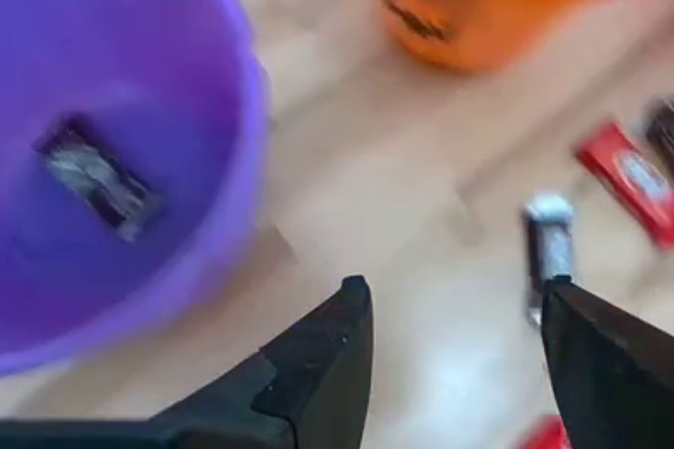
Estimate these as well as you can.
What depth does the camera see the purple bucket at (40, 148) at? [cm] Close to 29.2 centimeters.
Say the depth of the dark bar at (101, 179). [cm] 29.1 centimeters, roughly.
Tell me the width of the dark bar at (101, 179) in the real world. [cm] Looks like 2.6 centimeters.
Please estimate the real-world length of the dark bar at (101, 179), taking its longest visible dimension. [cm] 7.0 centimeters.
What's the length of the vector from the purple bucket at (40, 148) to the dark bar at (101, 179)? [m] Best guess: 0.037 meters.
